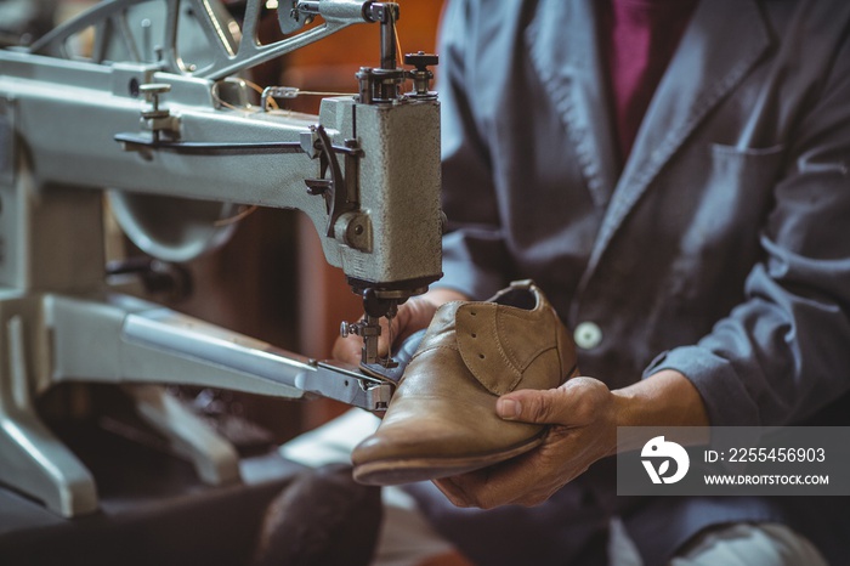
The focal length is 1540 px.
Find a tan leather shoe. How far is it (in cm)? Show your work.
Location: (468, 388)
Edges: (375, 482), (550, 305)
Size in pixels = √((550 - 375)² + (482 - 305)²) = 249 px
Physical size ≈ 22.0 cm
Distance = focal length × physical size / size in pixels = 1540 × 22.0 / 249 = 136.1 cm
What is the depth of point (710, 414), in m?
1.575
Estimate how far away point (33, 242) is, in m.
1.711
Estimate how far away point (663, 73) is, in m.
1.884
